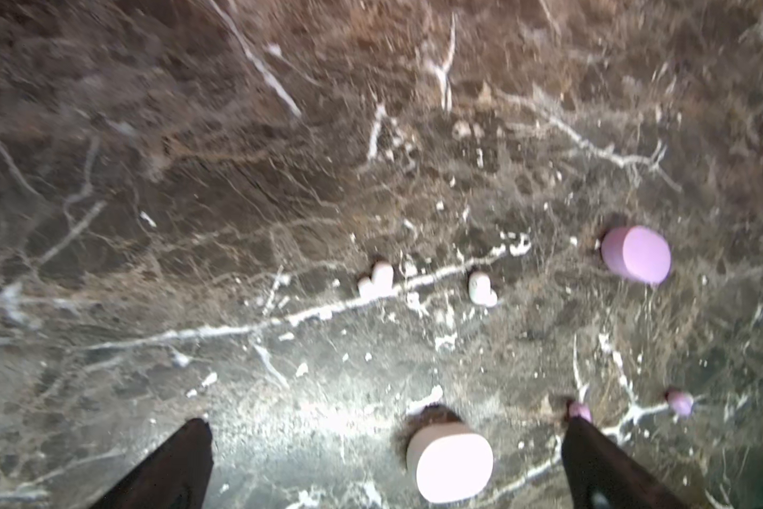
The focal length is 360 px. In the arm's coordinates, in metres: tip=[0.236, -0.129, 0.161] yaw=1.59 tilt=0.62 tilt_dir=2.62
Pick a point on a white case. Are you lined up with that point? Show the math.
White case: at (450, 462)
Where the gripper would land if lowered straight down: (300, 327)
Error right in the image ~ 0.097 m
Error up in the image ~ -0.088 m
Image right, in the arm's axes = (cos(yaw), sin(yaw)) = (cos(1.59), sin(1.59)) = (-0.019, 1.000)
Image up, in the arm's axes = (-sin(yaw), cos(yaw)) = (-1.000, -0.019)
Move = error right * image right + error up * image up = 0.097 * (-0.019, 1.000) + (-0.088) * (-1.000, -0.019) = (0.086, 0.099) m
New position = tip + move = (0.236, -0.129) + (0.086, 0.099) = (0.322, -0.030) m
Distance to move = sqrt(0.086**2 + 0.099**2) = 0.131 m
Lined up (within 0.02 m)? 0.131 >= 0.02, so no
